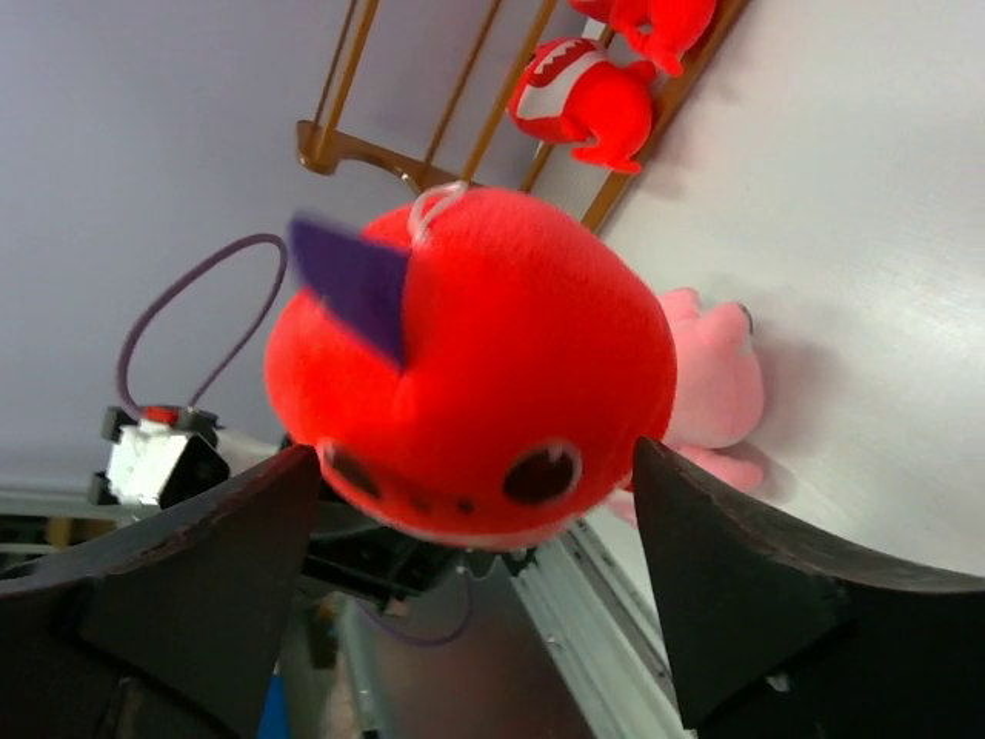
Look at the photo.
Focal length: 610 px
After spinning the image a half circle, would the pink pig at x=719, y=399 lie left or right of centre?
left
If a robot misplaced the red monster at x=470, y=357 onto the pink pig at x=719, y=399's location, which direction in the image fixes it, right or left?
left
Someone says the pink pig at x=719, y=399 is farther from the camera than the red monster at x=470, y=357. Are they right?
yes
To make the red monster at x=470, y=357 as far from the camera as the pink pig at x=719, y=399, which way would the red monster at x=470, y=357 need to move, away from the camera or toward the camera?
away from the camera
